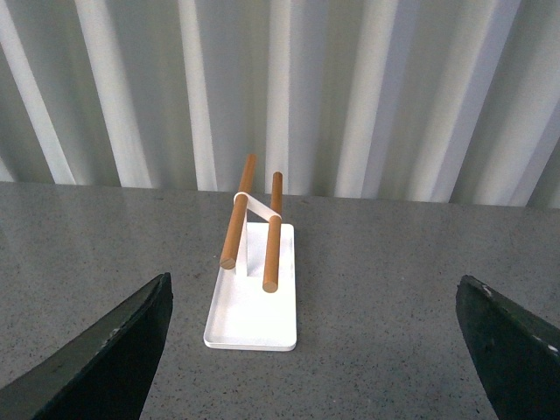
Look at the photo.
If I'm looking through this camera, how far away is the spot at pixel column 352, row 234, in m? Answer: Around 0.608 m.
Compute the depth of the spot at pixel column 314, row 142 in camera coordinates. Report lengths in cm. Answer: Somewhere near 66.7 cm.
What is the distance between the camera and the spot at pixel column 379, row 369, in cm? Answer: 38.5 cm or so.
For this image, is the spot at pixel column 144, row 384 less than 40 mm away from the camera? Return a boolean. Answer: false
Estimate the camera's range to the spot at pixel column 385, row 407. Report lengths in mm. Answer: The spot at pixel column 385, row 407 sits about 349 mm away.
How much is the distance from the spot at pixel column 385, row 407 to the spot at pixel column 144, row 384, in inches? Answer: I'd say 13.2 in.
